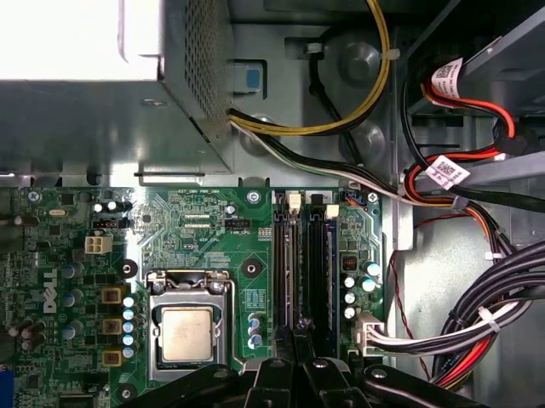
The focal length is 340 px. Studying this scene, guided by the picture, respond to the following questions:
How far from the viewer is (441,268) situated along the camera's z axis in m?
0.224

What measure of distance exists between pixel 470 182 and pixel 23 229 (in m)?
0.243

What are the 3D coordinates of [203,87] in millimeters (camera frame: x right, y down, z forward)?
(-23, -40, 111)

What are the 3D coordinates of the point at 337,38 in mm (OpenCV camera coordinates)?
(43, -111, 220)

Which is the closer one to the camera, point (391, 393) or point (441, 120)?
point (391, 393)

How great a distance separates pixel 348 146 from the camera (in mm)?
218

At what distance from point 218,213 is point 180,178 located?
33 mm

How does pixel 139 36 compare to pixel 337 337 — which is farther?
pixel 337 337

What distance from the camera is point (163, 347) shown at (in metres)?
0.198

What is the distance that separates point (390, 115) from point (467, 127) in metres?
0.050

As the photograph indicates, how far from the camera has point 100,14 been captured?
0.065 meters

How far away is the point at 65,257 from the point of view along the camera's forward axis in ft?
0.666

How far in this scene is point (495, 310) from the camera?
0.513 feet

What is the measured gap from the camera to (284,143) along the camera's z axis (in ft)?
0.707

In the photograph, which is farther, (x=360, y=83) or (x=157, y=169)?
(x=360, y=83)

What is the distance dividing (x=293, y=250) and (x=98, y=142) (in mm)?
120

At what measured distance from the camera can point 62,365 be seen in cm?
20.1

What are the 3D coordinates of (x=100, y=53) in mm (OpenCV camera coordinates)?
(-33, -30, 65)

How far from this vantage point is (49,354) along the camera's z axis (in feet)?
0.659

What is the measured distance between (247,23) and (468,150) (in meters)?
0.166

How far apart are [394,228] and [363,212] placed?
0.026 m

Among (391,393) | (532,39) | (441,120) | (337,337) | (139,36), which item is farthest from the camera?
(441,120)

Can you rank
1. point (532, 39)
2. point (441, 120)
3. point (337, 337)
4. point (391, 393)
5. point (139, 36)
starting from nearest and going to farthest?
point (139, 36) → point (391, 393) → point (532, 39) → point (337, 337) → point (441, 120)
